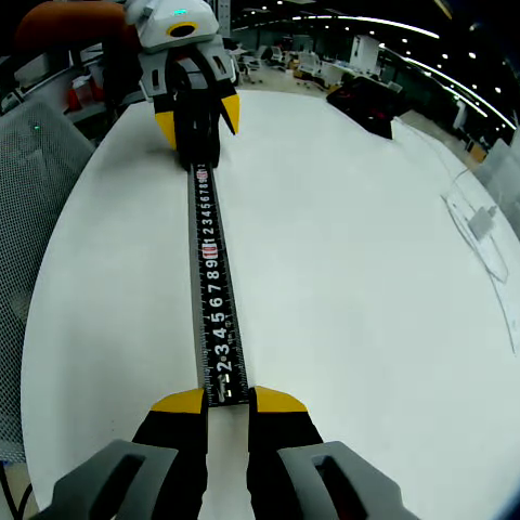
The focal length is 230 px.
1. check: width of the tape measure < 10 mm?
nope
2. Say the depth of the tape measure. No need to be exact.
~129 mm
